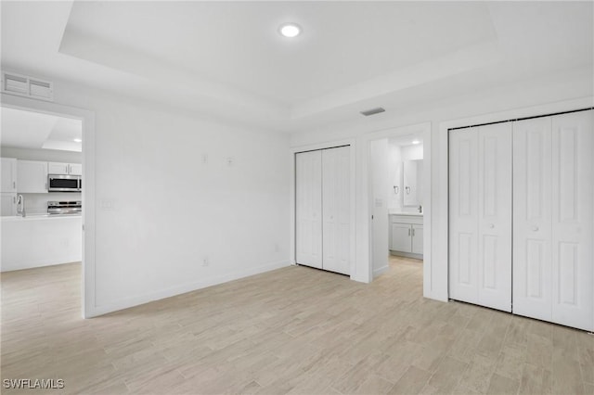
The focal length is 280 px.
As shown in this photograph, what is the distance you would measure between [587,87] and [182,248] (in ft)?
16.3

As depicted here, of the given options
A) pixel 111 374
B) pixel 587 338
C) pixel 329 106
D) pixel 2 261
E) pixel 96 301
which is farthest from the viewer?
pixel 2 261

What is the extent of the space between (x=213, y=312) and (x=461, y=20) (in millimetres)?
3775

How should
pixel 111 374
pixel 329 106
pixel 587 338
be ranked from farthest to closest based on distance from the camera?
pixel 329 106, pixel 587 338, pixel 111 374

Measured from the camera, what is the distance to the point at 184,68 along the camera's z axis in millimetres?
3162

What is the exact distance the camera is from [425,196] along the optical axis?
12.4 ft

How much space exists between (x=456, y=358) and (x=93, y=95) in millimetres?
4509

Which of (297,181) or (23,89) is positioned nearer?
(23,89)

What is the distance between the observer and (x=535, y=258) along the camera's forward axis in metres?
3.05

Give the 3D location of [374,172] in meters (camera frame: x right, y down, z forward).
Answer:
(1.29, -0.42, 4.70)

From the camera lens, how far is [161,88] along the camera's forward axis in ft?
10.5

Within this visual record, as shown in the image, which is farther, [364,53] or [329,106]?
[329,106]

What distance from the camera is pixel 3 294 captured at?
397 cm

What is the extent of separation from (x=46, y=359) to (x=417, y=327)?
11.0 ft

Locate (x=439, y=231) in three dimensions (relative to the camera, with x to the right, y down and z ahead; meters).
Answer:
(1.83, 0.44, 3.65)

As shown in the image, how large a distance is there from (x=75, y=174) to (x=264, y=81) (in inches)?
270

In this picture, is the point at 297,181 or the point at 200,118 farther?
the point at 297,181

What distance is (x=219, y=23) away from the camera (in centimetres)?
235

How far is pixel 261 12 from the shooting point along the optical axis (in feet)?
7.25

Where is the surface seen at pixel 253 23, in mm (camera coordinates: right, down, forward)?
(-359, -1447, 2355)

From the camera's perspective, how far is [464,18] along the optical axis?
2.28m

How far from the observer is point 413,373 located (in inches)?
84.8

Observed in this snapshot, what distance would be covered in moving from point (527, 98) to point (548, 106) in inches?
7.9
